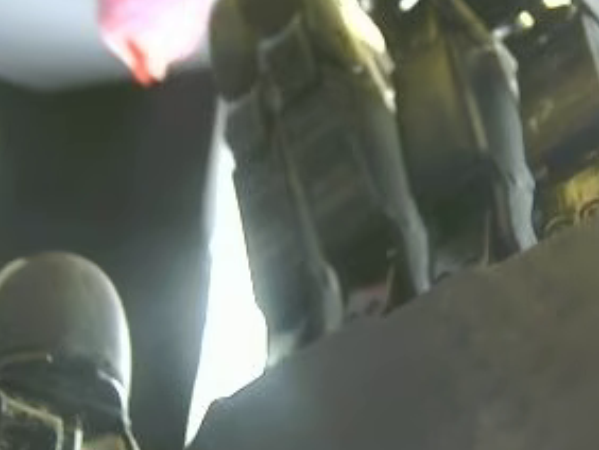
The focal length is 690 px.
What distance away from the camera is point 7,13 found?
499 mm

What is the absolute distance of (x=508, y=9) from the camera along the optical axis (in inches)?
3.93

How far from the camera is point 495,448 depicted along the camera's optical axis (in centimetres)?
6.3

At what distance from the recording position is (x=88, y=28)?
510mm

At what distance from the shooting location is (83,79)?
64.9cm

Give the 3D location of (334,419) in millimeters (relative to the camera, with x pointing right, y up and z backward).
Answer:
(4, -22, -78)

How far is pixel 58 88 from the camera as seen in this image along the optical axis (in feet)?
2.248

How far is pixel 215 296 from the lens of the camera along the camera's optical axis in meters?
0.507

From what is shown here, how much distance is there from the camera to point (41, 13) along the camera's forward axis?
1.610 ft

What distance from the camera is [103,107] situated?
66.7 cm

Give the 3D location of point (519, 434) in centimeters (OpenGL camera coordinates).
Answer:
(2.0, -1.8, -6.2)
